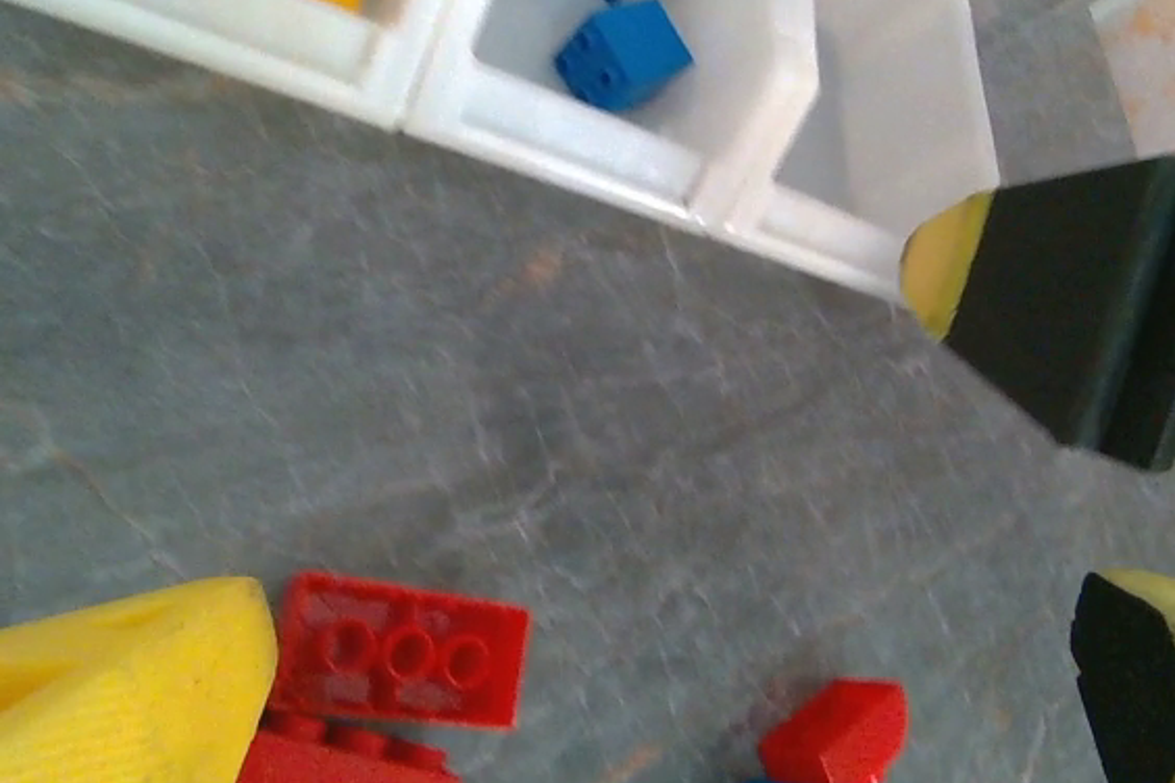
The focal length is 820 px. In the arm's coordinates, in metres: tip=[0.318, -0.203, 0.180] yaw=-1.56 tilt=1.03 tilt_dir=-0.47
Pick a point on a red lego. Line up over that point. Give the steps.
Red lego: pixel (367, 648)
Spot straight below the gripper: (317, 645)
Error right in the picture ~ 0.013 m
Error up in the picture ~ 0.000 m
Picture right, in the arm's axes = (cos(yaw), sin(yaw)) = (cos(-1.56), sin(-1.56)) = (0.011, -1.000)
Picture up, in the arm's axes = (-sin(yaw), cos(yaw)) = (1.000, 0.011)
Move = error right * picture right + error up * picture up = 0.013 * (0.011, -1.000) + 0.000 * (1.000, 0.011) = (0.000, -0.013) m
Goal = tip + move = (0.318, -0.203) + (0.000, -0.013) = (0.318, -0.216) m
Distance to move = sqrt(0.000**2 + (-0.013)**2) = 0.013 m
Already lined up (within 0.02 m)? 0.013 < 0.02, so yes
